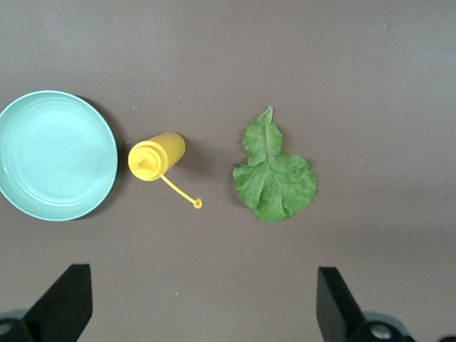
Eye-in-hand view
To place the yellow squeeze bottle at the leaf, which direction across the image would it travel, left or right? -> right
Is a 22 cm forward movement of the gripper going to undershoot the leaf with the fingertips? -> yep
